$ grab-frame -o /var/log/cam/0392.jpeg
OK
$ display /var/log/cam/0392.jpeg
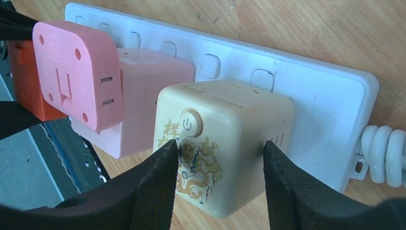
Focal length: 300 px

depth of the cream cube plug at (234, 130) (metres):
0.13
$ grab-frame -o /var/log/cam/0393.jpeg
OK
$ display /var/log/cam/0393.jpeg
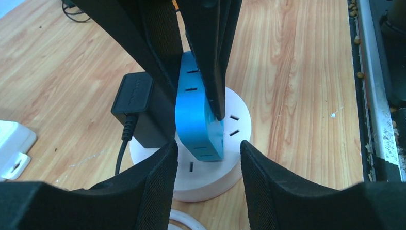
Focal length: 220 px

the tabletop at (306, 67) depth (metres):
0.23
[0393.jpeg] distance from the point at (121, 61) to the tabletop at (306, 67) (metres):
0.24
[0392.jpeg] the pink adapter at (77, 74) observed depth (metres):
0.16
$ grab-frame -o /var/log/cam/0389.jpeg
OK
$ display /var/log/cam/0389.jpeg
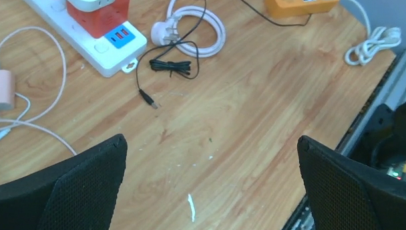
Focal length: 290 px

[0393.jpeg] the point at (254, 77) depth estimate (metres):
0.24
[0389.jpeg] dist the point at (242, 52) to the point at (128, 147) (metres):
0.25
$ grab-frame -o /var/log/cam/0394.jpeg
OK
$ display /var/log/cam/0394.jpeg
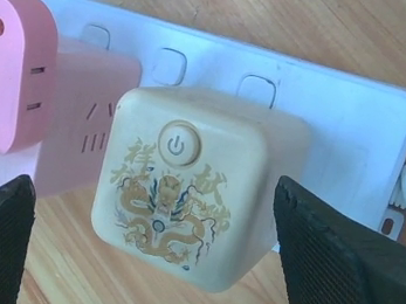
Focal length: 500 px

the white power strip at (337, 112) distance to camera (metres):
0.20
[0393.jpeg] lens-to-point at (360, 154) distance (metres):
0.16
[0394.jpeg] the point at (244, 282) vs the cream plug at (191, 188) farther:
point at (244, 282)
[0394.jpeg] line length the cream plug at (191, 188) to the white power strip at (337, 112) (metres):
0.07
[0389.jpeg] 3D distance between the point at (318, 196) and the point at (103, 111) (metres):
0.33
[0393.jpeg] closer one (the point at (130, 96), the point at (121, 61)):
point at (130, 96)
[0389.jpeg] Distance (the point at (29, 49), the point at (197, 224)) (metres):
0.32
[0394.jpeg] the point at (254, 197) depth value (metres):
0.16
